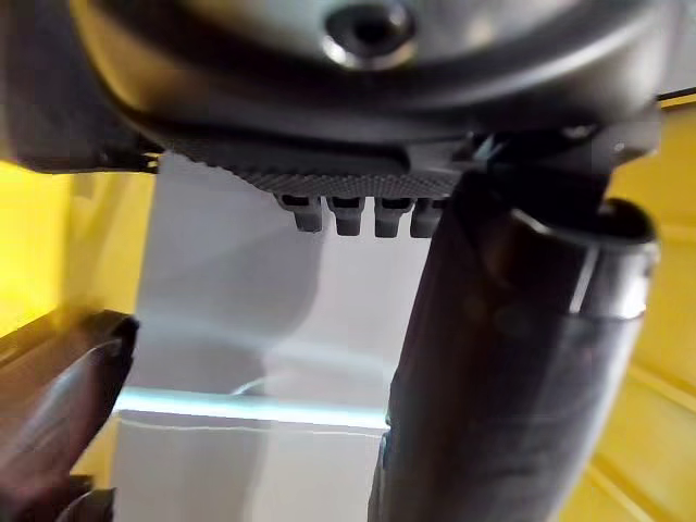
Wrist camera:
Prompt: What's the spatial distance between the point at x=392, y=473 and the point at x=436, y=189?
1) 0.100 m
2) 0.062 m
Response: 2

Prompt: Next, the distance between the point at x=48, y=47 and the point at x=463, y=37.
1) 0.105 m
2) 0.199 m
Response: 2

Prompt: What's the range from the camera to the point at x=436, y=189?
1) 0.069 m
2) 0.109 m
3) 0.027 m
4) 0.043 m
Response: 1

